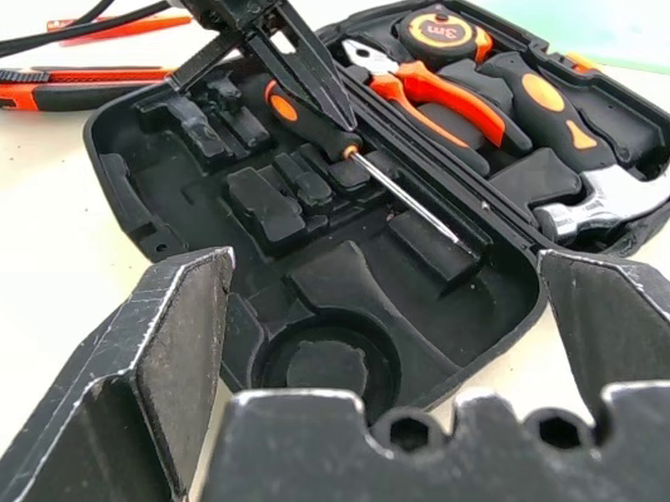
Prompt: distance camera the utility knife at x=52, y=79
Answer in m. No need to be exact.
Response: The depth of the utility knife at x=52, y=79 is 0.34 m.

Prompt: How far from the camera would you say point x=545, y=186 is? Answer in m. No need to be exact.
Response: Point x=545, y=186 appears at a camera distance of 0.25 m.

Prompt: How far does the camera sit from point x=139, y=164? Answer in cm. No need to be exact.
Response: The distance between the lens and point x=139, y=164 is 29 cm.

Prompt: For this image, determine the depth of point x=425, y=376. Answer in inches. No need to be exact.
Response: The distance between the lens and point x=425, y=376 is 7 in.

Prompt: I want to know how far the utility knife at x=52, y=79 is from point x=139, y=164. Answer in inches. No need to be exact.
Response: A string stretched from the utility knife at x=52, y=79 to point x=139, y=164 would measure 4 in.

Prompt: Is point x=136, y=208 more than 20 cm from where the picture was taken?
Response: Yes

